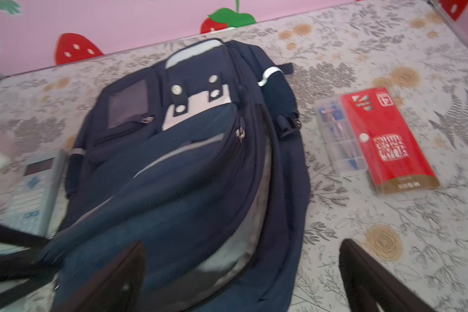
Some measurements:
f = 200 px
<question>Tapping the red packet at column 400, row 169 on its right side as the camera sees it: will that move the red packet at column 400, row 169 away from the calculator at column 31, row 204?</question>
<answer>no</answer>
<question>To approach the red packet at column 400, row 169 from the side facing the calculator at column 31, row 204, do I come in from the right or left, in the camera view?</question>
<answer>left</answer>
